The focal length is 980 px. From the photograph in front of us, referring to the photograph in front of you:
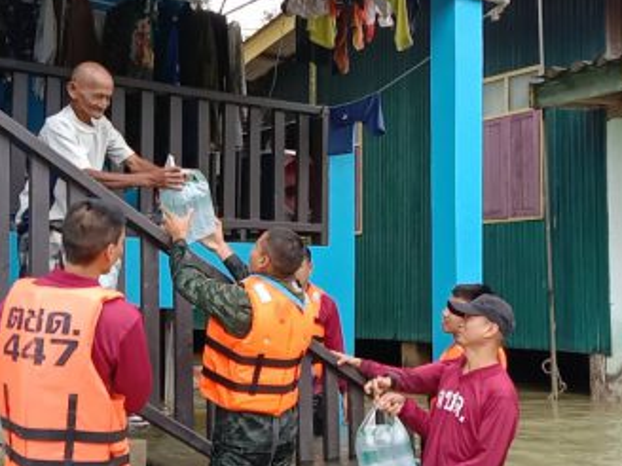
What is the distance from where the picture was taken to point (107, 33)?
24.0ft

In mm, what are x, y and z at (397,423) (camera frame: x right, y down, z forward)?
(474, 1048, 5412)

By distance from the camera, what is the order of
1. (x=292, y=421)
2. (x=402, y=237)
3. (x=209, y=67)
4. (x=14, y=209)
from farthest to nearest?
(x=402, y=237) → (x=209, y=67) → (x=14, y=209) → (x=292, y=421)

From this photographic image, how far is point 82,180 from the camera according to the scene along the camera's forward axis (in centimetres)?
477

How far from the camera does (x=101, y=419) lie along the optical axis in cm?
360

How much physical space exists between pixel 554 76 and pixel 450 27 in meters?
3.57

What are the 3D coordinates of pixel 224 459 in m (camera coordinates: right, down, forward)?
(-0.42, 1.11, 4.82)

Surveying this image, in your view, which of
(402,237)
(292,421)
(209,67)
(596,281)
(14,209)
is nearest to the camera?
(292,421)

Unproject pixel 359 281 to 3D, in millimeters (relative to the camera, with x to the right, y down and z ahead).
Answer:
(674, 674, 13715)

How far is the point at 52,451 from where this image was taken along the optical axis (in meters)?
3.55

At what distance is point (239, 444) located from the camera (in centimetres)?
480

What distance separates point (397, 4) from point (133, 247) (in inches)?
115

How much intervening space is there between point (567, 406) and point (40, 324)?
25.2ft

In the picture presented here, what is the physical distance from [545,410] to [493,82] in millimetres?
4152

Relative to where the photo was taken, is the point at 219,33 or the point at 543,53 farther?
the point at 543,53

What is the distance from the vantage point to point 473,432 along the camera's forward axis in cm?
515

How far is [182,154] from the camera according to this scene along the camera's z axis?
6778 millimetres

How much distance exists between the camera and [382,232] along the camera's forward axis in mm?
13383

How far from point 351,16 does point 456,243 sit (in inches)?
83.0

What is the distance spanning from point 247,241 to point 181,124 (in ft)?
3.25

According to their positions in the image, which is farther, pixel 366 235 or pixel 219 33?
pixel 366 235

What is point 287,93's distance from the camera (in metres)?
15.1
